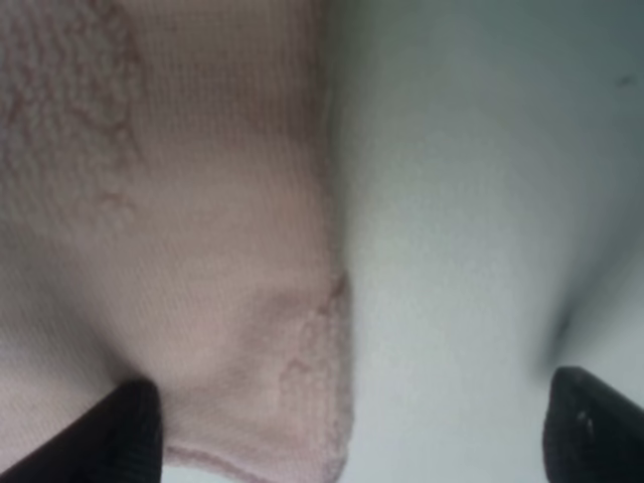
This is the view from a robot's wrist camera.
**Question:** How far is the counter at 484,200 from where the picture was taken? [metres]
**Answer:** Its depth is about 0.108 metres.

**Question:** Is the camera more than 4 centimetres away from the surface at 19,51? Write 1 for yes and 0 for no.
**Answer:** 1

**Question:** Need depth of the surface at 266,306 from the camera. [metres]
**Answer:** The depth is 0.115 metres.

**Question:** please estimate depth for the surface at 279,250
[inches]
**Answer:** Maybe 4.3 inches.

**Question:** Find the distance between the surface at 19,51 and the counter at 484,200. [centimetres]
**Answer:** Around 7.7 centimetres.

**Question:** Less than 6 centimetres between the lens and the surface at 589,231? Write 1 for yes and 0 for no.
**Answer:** 0

